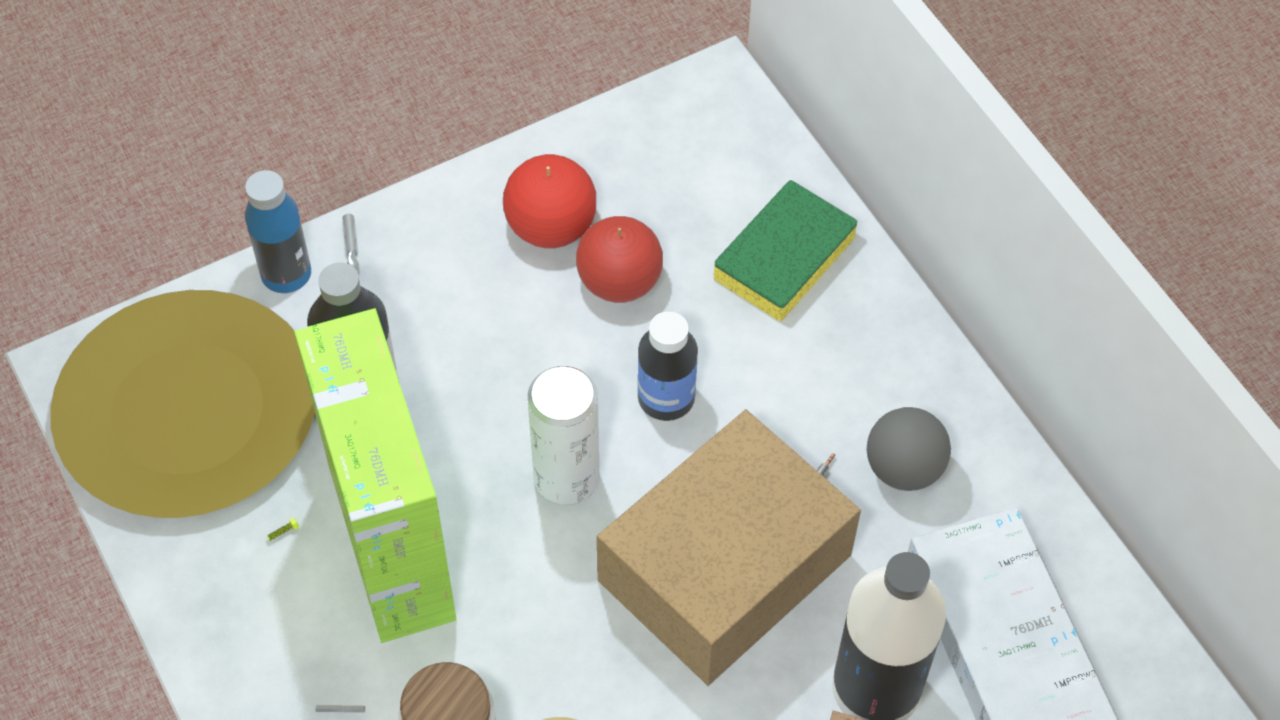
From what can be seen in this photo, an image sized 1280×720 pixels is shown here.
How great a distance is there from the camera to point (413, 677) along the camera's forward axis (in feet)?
4.661

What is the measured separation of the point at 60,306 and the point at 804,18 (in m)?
1.412

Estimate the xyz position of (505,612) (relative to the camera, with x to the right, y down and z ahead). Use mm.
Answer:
(-104, 195, 1586)

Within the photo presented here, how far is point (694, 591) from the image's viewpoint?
4.950 ft

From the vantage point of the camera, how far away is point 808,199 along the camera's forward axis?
5.779ft

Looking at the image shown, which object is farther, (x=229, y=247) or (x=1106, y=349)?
(x=229, y=247)

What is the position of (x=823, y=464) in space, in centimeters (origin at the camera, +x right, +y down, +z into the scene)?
(14.7, 8.4, 164.7)

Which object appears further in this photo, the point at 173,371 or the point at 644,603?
the point at 173,371

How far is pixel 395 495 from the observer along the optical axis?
1406 mm

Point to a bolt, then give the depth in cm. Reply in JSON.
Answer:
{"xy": [283, 529], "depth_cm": 161.4}

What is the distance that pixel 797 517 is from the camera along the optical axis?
60.68 inches

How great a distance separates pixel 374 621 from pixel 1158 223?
5.493 feet

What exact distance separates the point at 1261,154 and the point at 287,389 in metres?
1.790

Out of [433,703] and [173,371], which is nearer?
[433,703]

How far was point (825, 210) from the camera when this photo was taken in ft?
5.760

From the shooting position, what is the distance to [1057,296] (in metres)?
1.591

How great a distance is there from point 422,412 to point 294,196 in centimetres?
131.2

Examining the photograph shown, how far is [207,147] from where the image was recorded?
2.966 meters
